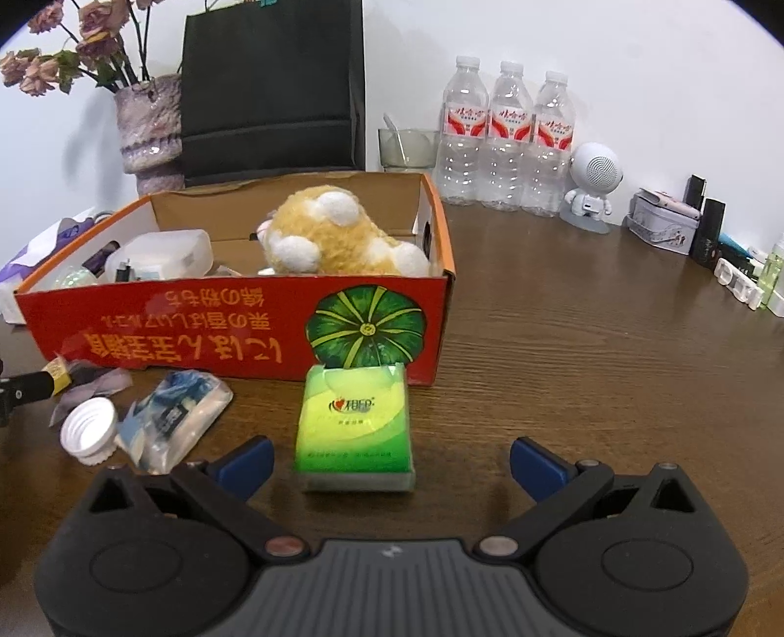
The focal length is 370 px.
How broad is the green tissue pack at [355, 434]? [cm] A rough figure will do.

5 centimeters

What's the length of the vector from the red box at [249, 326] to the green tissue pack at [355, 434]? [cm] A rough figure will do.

8 centimeters

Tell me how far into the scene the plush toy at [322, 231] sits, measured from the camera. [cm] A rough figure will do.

18 centimeters

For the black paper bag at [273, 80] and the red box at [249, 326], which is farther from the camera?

The black paper bag

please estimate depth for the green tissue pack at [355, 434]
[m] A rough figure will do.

0.15 meters

